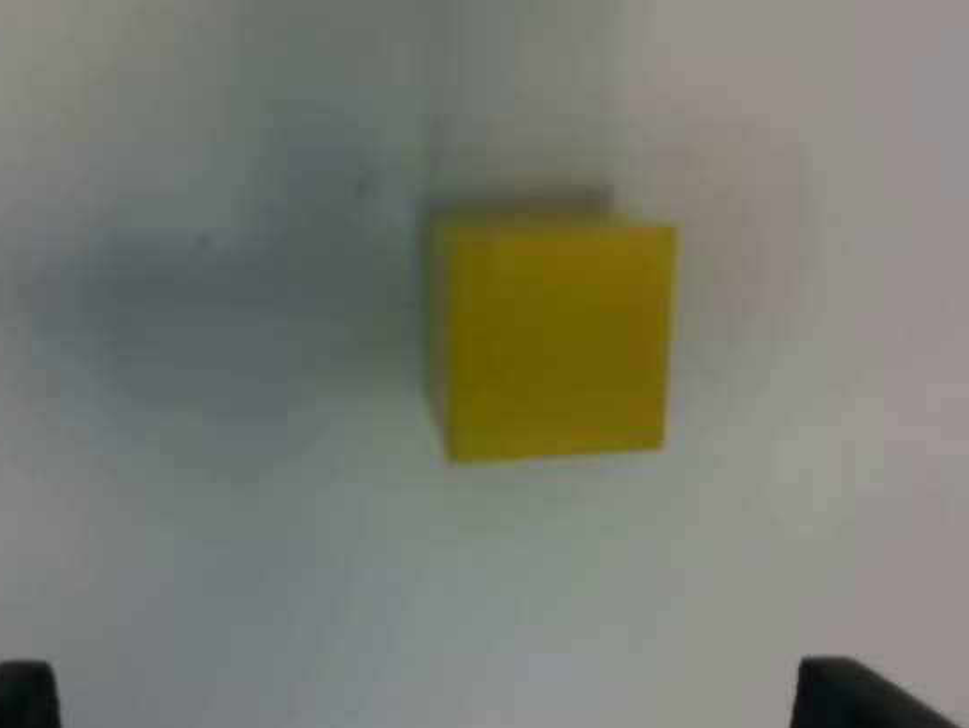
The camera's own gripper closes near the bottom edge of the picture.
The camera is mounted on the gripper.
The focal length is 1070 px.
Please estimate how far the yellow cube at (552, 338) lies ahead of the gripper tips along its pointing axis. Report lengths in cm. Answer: 8
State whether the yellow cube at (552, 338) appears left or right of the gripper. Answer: right
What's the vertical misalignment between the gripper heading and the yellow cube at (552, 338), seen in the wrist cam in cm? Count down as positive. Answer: -2
